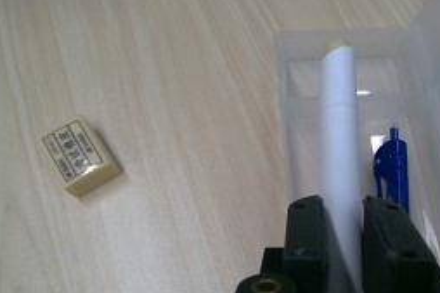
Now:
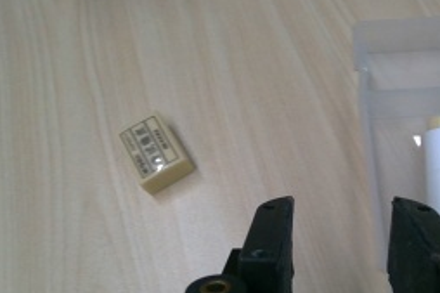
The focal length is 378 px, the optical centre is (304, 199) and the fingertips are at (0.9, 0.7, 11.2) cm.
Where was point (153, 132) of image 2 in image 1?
[77, 136]
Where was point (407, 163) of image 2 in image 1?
[325, 165]
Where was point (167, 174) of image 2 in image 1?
[92, 177]
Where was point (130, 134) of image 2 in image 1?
[53, 138]
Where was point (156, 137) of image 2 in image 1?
[80, 141]
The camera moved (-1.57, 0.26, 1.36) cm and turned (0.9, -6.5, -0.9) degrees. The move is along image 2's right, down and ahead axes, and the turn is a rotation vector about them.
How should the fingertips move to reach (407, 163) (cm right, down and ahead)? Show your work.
Match in image 1: (325, 165)
Lens distortion: small
Without the rotation = (325, 165) rotated by (-0.9, 6.5, 0.9) degrees = (369, 171)
Shift in x = 369 − 407 = -38 px
Pixels from centre = 369 − 304 = 65 px
Depth = (focal length × move right − pixels from centre × move ahead) ÷ shift = (378 × (-1.57) − 65 × 1.36) ÷ (-38) = (-593.46 − 88.4) ÷ (-38) = -681.86 ÷ (-38) = 17.9 cm
Right of the camera = (x − centre x) × depth ÷ focal length = (407 − 304) × 17.9 ÷ 378 = 4.9 cm
Down from the camera = (y − centre y) × depth ÷ focal length = (163 − 199) × 17.9 ÷ 378 = -1.7 cm
Offset = (right, down, depth) − fingertips = (4.9, -1.7, 17.9) − (0.9, 0.7, 11.2) = (4.0, -2.4, 6.7) cm
Between the fingers? no
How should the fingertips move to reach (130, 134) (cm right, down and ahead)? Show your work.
Match in image 1: (53, 138)
Lens distortion: small, but there's too little parallax to triangulate reliably
Estimated depth ≈ 17.0 cm
Right of the camera = (x − centre x) × depth ÷ focal length = (130 − 304) × 17.0 ÷ 378 = -7.8 cm
Down from the camera = (y − centre y) × depth ÷ focal length = (134 − 199) × 17.0 ÷ 378 = -2.9 cm
Offset = (right, down, depth) − fingertips = (-7.8, -2.9, 17.0) − (0.9, 0.7, 11.2) = (-8.7, -3.6, 5.8) cm
Between the fingers? no
